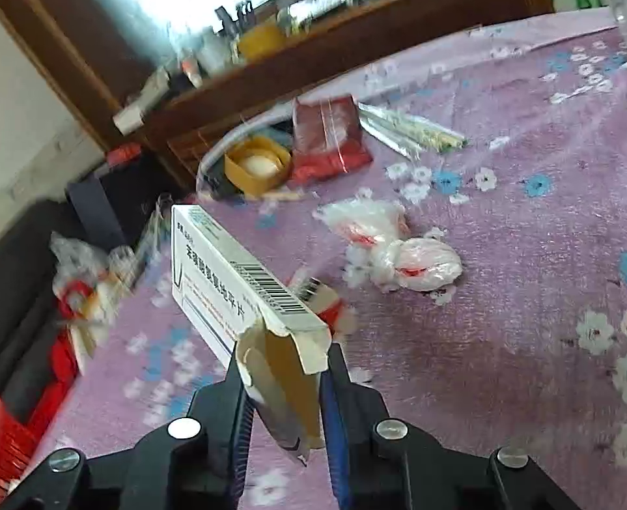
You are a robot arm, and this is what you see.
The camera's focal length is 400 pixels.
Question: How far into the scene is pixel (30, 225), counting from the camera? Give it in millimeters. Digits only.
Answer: 1154

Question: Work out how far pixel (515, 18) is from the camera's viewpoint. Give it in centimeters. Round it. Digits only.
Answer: 56

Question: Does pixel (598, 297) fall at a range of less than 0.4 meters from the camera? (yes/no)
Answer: yes

